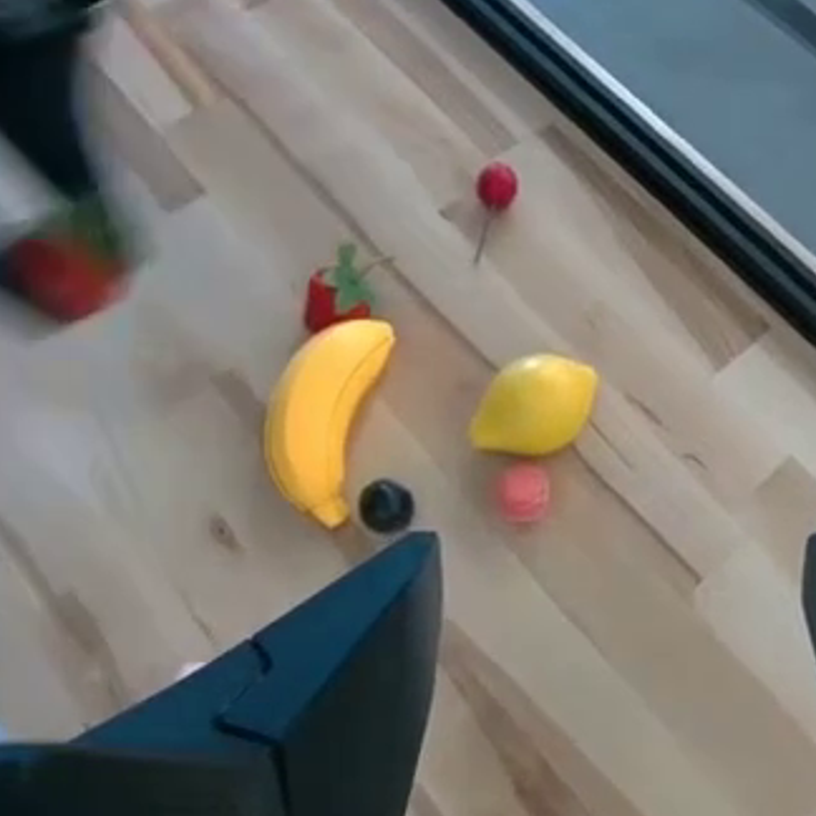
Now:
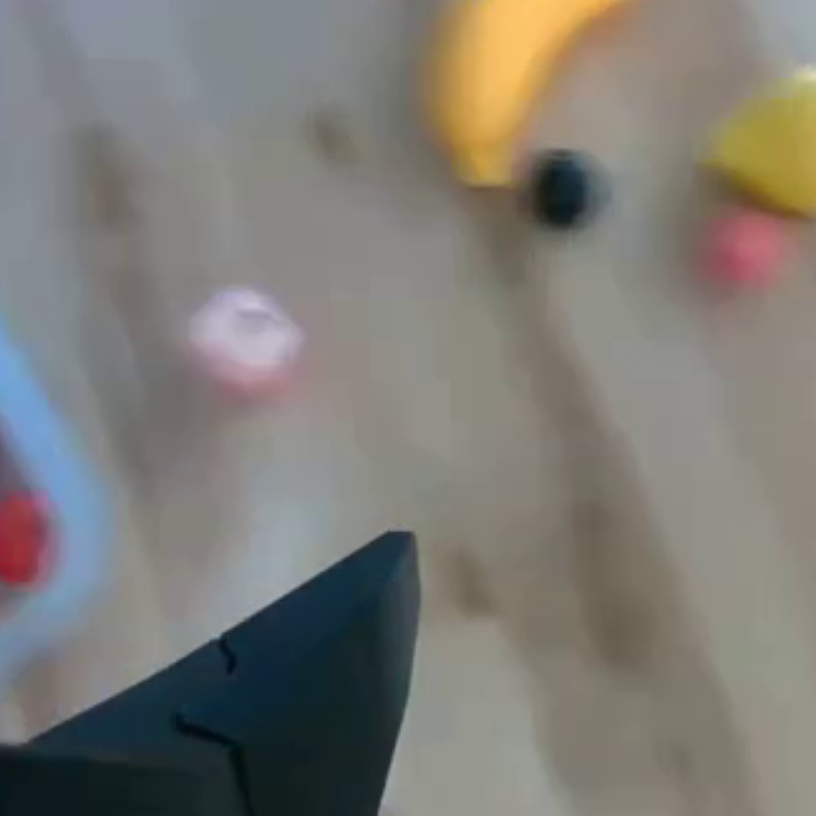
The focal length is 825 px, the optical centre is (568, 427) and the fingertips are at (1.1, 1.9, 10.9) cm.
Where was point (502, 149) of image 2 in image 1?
[341, 496]
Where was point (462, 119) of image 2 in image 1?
[302, 486]
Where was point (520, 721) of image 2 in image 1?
out of view
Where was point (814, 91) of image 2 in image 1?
[516, 382]
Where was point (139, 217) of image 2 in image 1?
[105, 640]
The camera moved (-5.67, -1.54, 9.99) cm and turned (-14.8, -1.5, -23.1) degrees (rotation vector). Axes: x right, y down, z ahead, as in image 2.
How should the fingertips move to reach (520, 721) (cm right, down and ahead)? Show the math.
Same point in image 1: out of view, so can't triangulate
Depth ≈ 24.2 cm
Right of the camera = (x - centre x) · depth / focal length = (520 - 568) · 24.2 / 825 = -1.4 cm
Down from the camera = (y - centre y) · depth / focal length = (721 - 427) · 24.2 / 825 = 8.6 cm
From the fingertips = (right, down, depth) - fingertips = (-1.4, 8.6, 24.2) - (1.1, 1.9, 10.9) = (-2.5, 6.7, 13.3) cm
Would the fingertips close on that exact spot? no
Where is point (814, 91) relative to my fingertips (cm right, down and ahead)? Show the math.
Same point in image 1: (516, 382)
Lens distortion: small
Corrected for the turn = (516, 382) rotated by (14.8, 1.5, 23.1) degrees = (602, 153)
Parallax in x = 602 - 814 = -212 px
Pixels from centre = 602 - 568 = 34 px
Depth = (focal length · move right - pixels from centre · move ahead) / parallax = (825 · (-5.67) - 34 · 9.99) / (-212) = (-4677.75 - 339.66) / (-212) = -5017.41 / (-212) = 23.7 cm
Right of the camera = (x - centre x) · depth / focal length = (814 - 568) · 23.7 / 825 = 7.1 cm
Down from the camera = (y - centre y) · depth / focal length = (91 - 427) · 23.7 / 825 = -9.7 cm
From the fingertips = (right, down, depth) - fingertips = (7.1, -9.7, 23.7) - (1.1, 1.9, 10.9) = (6.0, -11.6, 12.8) cm
Would the fingertips close on that exact spot? no
